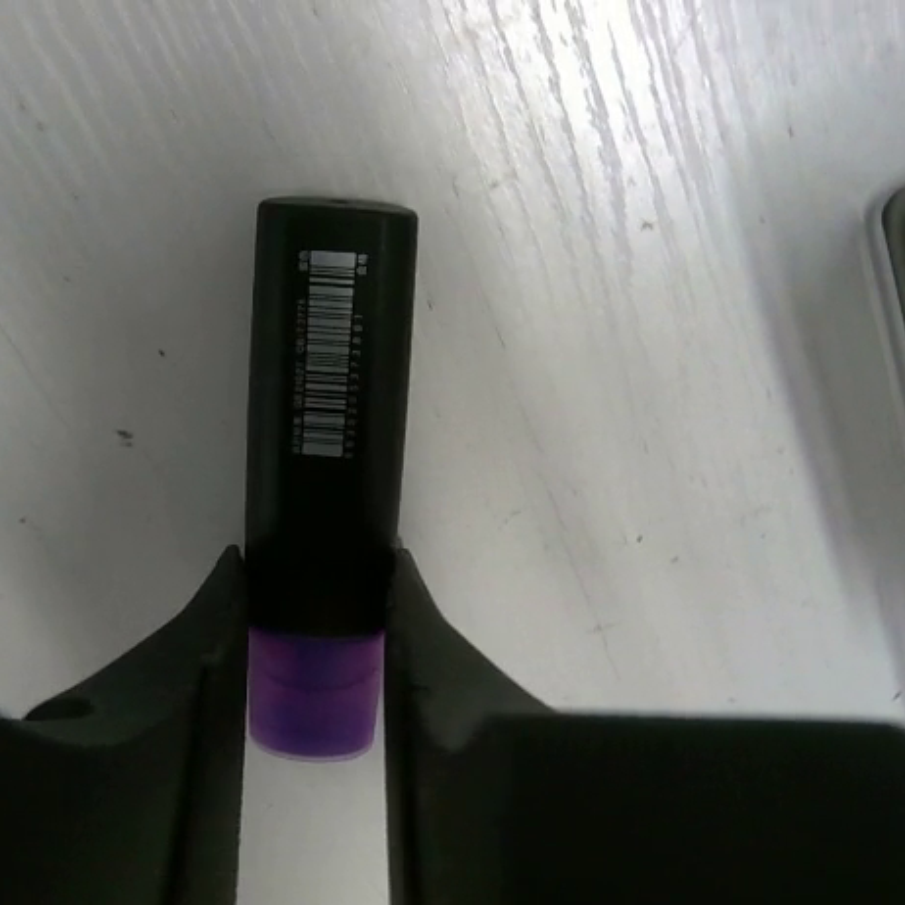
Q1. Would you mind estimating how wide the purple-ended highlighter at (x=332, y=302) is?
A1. 26 mm.

